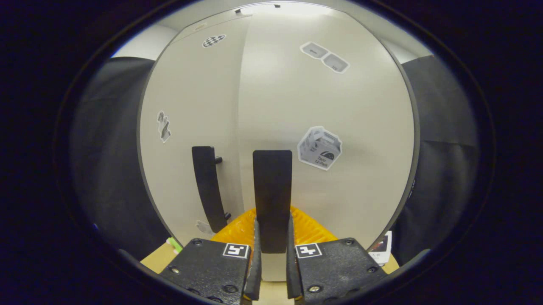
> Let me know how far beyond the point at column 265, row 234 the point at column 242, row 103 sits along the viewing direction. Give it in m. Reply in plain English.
Around 0.032 m deeper.
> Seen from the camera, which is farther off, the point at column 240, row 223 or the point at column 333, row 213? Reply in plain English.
That would be the point at column 333, row 213.
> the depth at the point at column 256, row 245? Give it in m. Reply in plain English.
The depth is 0.074 m.
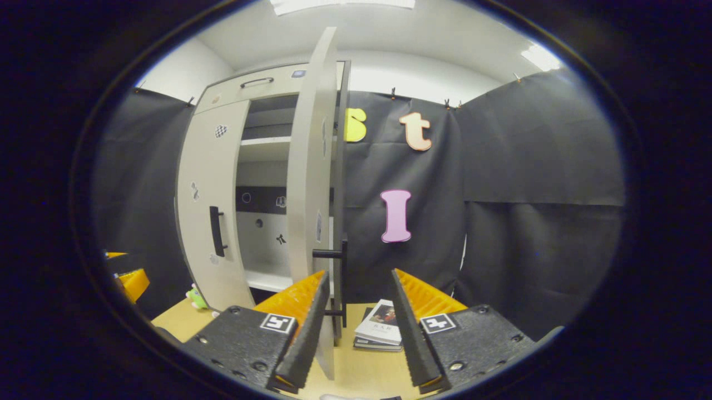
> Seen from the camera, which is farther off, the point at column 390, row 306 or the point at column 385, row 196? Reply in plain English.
That would be the point at column 385, row 196.
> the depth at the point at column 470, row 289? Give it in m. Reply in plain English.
The depth is 0.826 m.
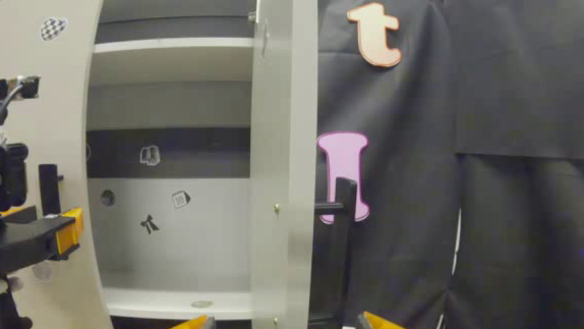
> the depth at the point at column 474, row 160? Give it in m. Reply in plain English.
The depth is 1.015 m.
